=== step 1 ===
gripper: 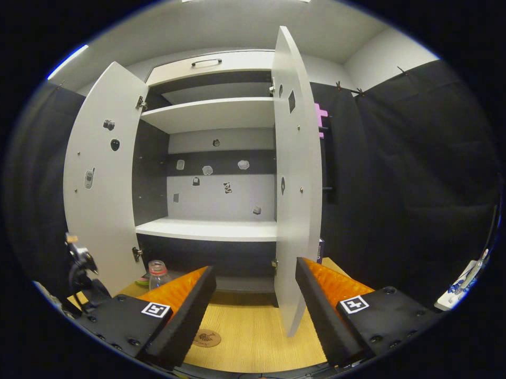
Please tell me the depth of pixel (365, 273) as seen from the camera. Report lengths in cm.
88.7cm
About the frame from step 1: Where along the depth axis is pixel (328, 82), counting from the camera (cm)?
106.6cm
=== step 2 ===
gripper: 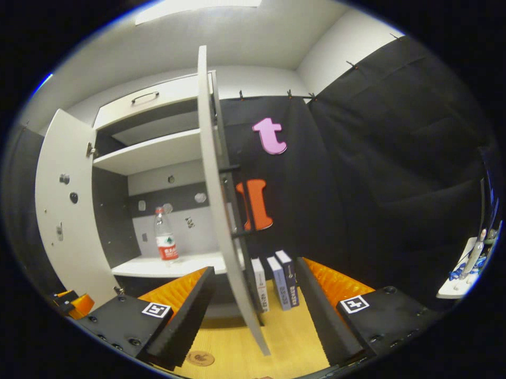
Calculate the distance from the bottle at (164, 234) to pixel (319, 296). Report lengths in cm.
52.9cm
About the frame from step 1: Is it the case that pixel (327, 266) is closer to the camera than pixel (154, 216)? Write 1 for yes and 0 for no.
0
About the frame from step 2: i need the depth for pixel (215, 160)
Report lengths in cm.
20.0cm
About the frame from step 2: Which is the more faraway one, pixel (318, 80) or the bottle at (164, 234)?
pixel (318, 80)
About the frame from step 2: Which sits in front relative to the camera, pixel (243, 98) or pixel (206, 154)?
pixel (206, 154)
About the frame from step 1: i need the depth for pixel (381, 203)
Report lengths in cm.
86.8cm
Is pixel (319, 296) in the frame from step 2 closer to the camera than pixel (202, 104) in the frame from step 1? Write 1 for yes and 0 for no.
1
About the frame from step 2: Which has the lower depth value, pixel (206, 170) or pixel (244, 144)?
pixel (206, 170)
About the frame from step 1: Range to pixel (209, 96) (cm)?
63.4cm
